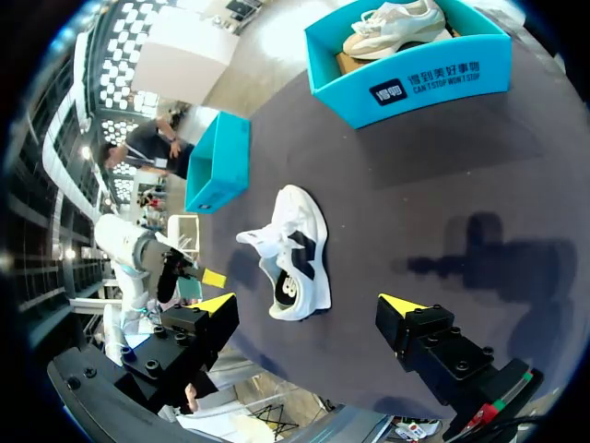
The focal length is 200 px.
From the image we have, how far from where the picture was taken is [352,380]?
1.092ft

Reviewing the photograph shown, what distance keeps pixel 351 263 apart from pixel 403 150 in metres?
0.235

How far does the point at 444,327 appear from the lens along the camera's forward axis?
61mm

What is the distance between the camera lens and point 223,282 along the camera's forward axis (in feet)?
1.034

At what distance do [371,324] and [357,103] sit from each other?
0.406 metres

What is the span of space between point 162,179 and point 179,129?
2380 mm

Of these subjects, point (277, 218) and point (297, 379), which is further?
point (297, 379)

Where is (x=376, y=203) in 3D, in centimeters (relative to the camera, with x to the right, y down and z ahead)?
(12.5, -4.3, 33.7)

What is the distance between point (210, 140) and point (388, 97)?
761 mm

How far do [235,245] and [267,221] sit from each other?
0.701ft

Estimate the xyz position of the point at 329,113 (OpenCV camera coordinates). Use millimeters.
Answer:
(53, -278, 414)

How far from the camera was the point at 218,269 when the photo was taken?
0.781 meters

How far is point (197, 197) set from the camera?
641 millimetres

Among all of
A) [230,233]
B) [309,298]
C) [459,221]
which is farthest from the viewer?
[230,233]

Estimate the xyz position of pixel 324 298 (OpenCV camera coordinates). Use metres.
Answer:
(0.033, 0.148, 0.382)

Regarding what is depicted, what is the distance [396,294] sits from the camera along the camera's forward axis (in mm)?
299

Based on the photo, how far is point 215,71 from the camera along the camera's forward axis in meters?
3.866

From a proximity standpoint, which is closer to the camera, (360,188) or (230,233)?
(360,188)

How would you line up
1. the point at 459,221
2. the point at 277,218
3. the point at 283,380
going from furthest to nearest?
the point at 283,380 → the point at 277,218 → the point at 459,221

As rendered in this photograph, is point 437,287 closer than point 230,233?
Yes

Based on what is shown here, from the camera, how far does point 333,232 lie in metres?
0.398

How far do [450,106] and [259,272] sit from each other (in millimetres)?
636

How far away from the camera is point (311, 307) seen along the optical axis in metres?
0.360
